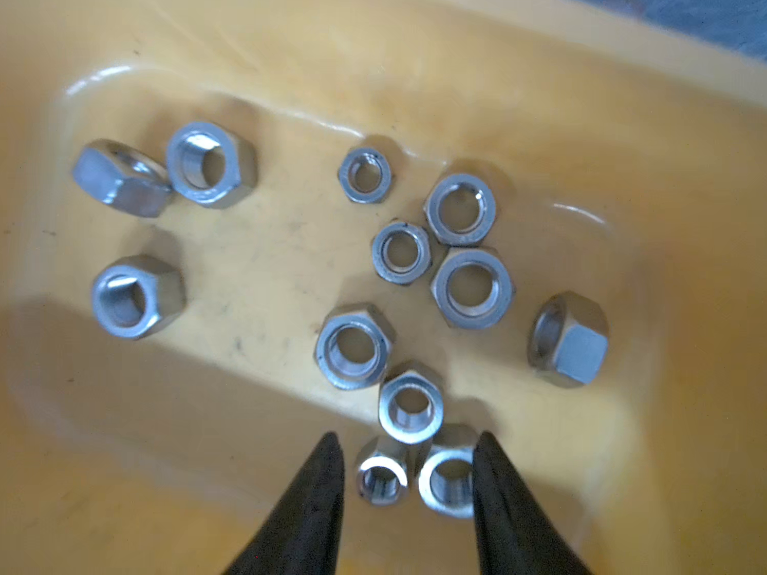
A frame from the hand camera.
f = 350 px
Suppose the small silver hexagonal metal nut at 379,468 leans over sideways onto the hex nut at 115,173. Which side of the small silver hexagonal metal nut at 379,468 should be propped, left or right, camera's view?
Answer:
left
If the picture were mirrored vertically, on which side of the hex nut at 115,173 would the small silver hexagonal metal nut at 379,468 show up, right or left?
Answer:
right
